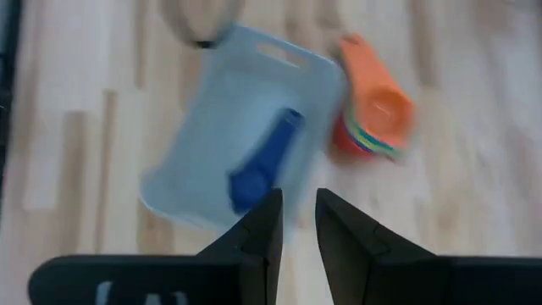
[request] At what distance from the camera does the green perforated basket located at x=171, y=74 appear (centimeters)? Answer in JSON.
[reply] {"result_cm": null}
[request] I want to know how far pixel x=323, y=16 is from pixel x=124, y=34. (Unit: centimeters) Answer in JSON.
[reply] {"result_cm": 25.9}
